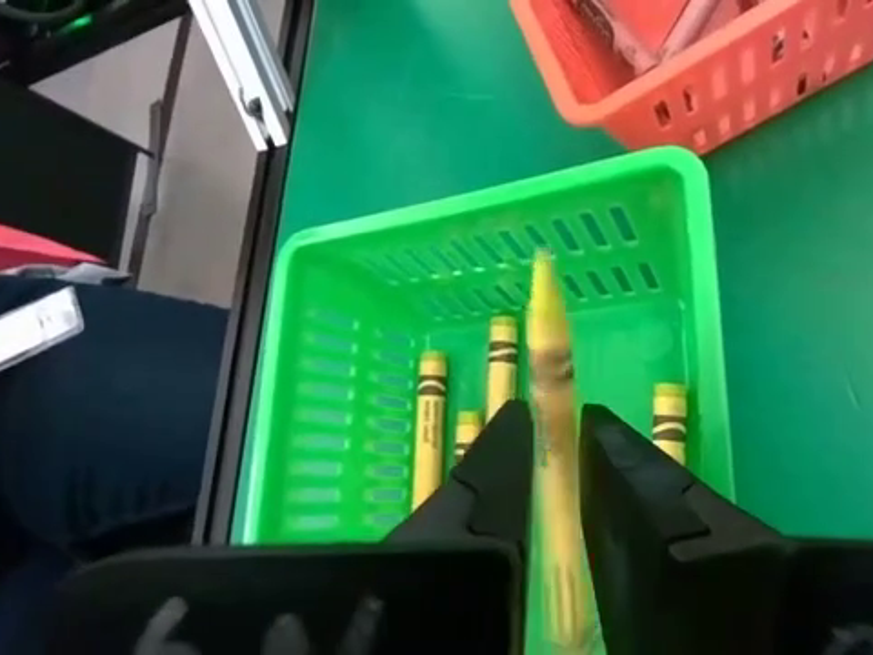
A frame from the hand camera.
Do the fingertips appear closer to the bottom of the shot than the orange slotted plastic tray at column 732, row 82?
Yes.
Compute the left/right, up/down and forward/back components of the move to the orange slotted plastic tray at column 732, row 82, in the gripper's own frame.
Right: 0.043m, then up: 0.061m, then forward: 0.053m.
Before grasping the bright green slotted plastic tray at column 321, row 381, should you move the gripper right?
No.
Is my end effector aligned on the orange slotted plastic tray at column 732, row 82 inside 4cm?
No.
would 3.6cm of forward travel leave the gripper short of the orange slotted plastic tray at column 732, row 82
Yes.
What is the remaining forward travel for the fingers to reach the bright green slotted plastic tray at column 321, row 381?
About 0.052m.
